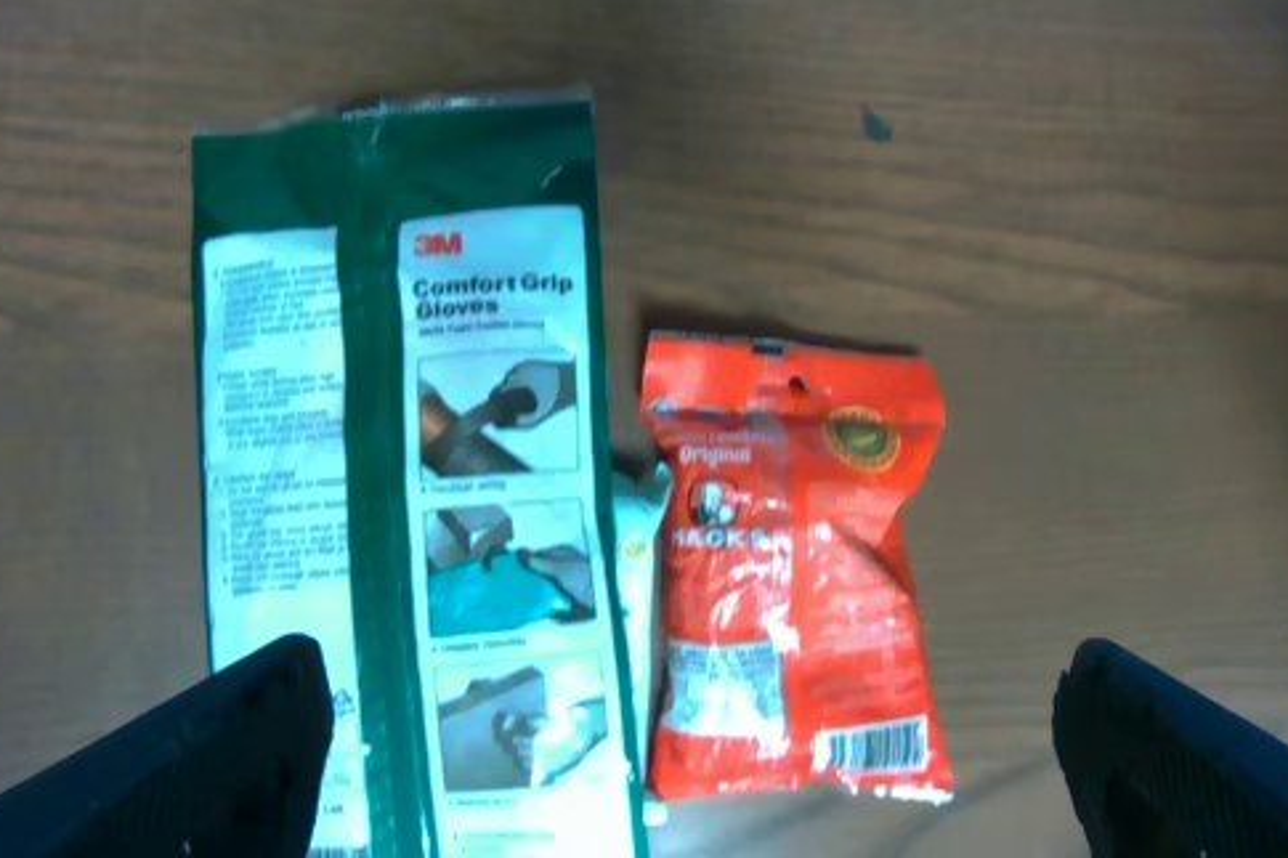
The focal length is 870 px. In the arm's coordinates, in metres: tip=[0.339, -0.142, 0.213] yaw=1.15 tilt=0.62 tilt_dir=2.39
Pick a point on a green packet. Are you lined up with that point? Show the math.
Green packet: at (397, 216)
Going straight down, the gripper lands at: (554, 558)
Error right in the picture ≈ -0.054 m
Error up in the picture ≈ 0.108 m
Picture right, in the arm's axes = (cos(yaw), sin(yaw)) = (cos(1.15), sin(1.15)) = (0.408, 0.913)
Picture up, in the arm's axes = (-sin(yaw), cos(yaw)) = (-0.913, 0.408)
Move = error right * picture right + error up * picture up = -0.054 * (0.408, 0.913) + 0.108 * (-0.913, 0.408) = (-0.121, -0.005) m
New position = tip + move = (0.339, -0.142) + (-0.121, -0.005) = (0.218, -0.147) m
Length of the move = sqrt((-0.121)^2 + (-0.005)^2) = 0.121 m
Lined up (within 0.02 m)? 0.121 >= 0.02, so no
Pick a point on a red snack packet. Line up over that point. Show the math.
Red snack packet: at (798, 429)
Going straight down, the gripper lands at: (554, 558)
Error right in the picture ≈ 0.084 m
Error up in the picture ≈ 0.043 m
Picture right, in the arm's axes = (cos(yaw), sin(yaw)) = (cos(1.15), sin(1.15)) = (0.408, 0.913)
Picture up, in the arm's axes = (-sin(yaw), cos(yaw)) = (-0.913, 0.408)
Move = error right * picture right + error up * picture up = 0.084 * (0.408, 0.913) + 0.043 * (-0.913, 0.408) = (-0.005, 0.094) m
New position = tip + move = (0.339, -0.142) + (-0.005, 0.094) = (0.334, -0.048) m
Length of the move = sqrt((-0.005)^2 + 0.094^2) = 0.094 m
Lined up already (within 0.02 m)? 0.094 >= 0.02, so no
